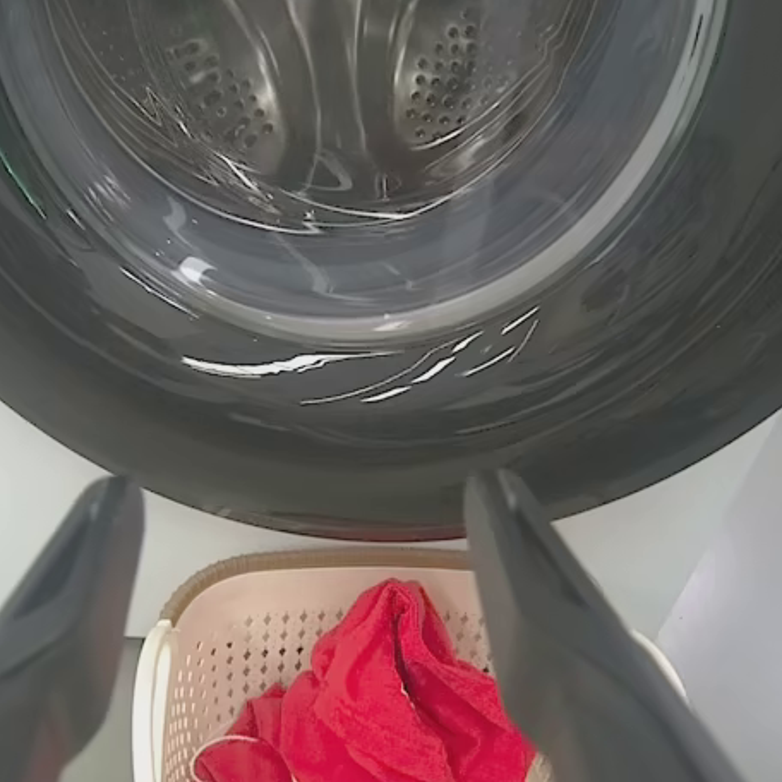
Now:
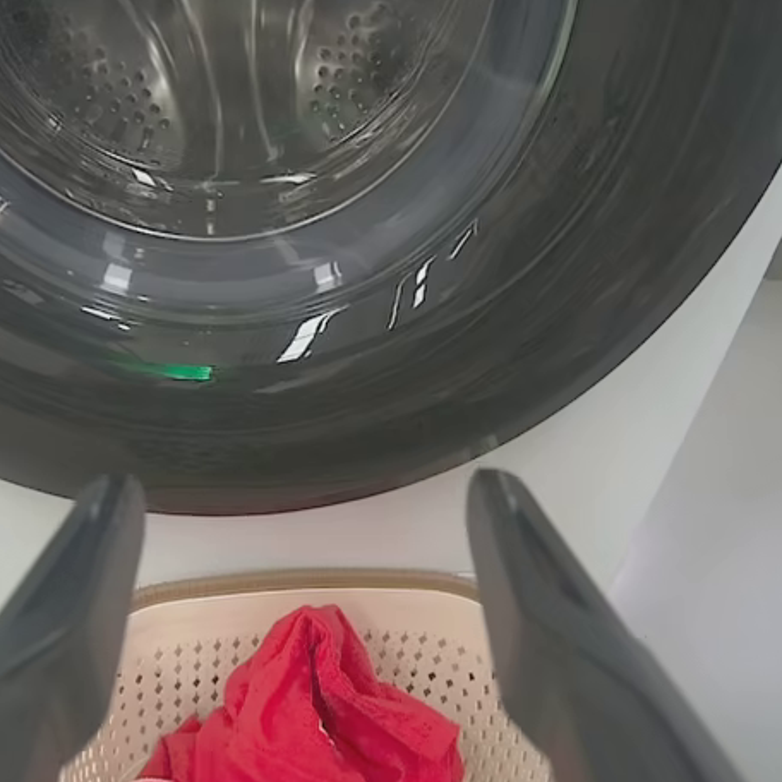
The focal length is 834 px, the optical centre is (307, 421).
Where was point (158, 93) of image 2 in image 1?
[264, 99]
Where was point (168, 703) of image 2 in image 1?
[255, 670]
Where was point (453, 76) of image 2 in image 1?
[549, 88]
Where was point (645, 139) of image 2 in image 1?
[731, 148]
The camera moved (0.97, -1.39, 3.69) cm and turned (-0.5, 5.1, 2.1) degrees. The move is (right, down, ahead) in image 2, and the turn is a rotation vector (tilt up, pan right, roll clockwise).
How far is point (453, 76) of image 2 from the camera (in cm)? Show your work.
Match in image 1: (549, 88)
Lens distortion: small
Corrected for the turn = (549, 88) rotated by (0.5, -5.1, -2.1) degrees = (459, 79)
Disparity in x = 459 - 453 = 6 px, too small to triangulate
Depth by eye ~ 38.2 cm
